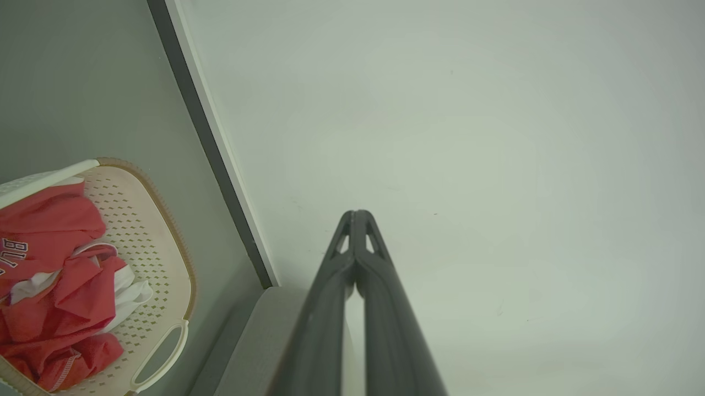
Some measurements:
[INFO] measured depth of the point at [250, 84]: 57.9 cm
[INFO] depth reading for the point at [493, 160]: 59.3 cm
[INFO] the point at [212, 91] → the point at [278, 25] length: 20.6 cm
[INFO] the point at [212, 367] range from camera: 65.5 cm
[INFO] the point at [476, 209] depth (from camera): 65.8 cm
